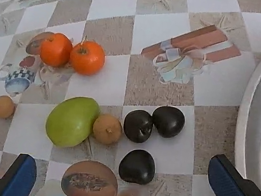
Question: I need the width of the small brown fruit at (107, 129).
Answer: 25 mm

Question: How far away from the viewer does the small brown fruit at (107, 129) sit?
Answer: 181 mm

Question: What is the distance between the camera and the green mango at (73, 122)?
Answer: 181 mm

Question: Now find how far the green mango at (73, 122) is from the small brown fruit at (107, 129).
Answer: 29 mm

